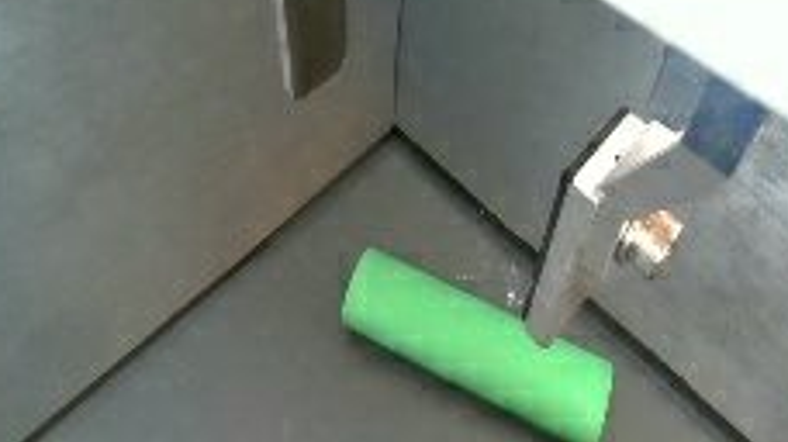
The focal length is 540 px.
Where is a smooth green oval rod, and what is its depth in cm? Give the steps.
Position in the image: (561, 388)
Opposite edges: (349, 283), (606, 411)
Apparent span = √((606 − 349)² + (411 − 283)²) = 287 px
Physical span ≈ 14.9 cm
Depth = focal length × physical span ÷ apparent span = 540 × 14.9 ÷ 287 = 28.0 cm
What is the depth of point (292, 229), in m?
0.374
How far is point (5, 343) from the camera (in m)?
0.287
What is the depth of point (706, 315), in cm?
30.5
